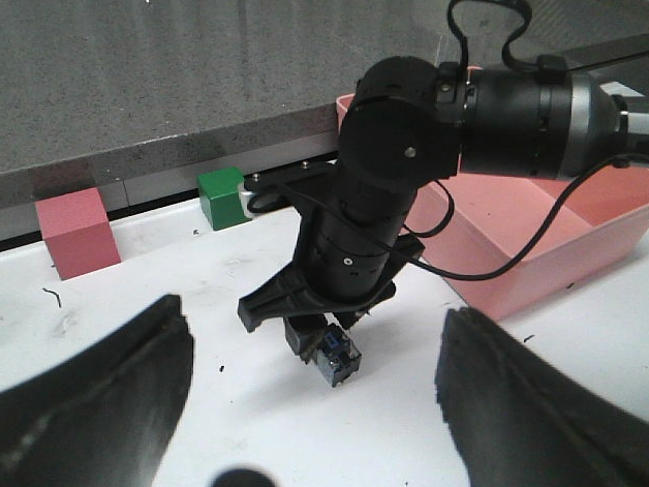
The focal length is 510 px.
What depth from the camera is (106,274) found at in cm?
52.8

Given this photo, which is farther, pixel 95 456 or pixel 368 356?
pixel 368 356

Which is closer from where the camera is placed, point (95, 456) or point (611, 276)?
point (95, 456)

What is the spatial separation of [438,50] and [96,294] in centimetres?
58.8

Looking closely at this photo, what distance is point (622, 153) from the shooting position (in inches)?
9.52

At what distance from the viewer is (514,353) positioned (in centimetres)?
8.7

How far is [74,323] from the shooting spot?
48.3 cm

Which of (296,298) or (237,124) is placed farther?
(237,124)

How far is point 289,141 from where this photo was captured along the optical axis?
638 millimetres

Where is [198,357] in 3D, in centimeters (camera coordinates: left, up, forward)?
(11.3, -10.2, 46.3)

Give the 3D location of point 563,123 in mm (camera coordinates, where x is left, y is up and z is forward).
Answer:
(-111, 55, 233)

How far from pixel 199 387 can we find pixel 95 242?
0.185 metres

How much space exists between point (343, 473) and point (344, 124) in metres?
0.272

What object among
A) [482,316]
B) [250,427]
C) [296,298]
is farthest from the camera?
[250,427]

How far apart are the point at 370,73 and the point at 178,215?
1.299ft

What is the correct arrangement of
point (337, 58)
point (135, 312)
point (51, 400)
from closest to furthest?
1. point (51, 400)
2. point (135, 312)
3. point (337, 58)

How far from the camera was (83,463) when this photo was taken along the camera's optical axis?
7.2 centimetres

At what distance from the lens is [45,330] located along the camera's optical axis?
47.5 cm

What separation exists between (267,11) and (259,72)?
0.768 ft

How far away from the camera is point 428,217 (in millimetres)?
526

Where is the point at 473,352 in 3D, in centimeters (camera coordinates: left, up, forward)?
(-2.8, -2.0, 9.6)

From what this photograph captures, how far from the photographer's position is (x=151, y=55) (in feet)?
2.284

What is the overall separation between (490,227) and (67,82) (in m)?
0.548
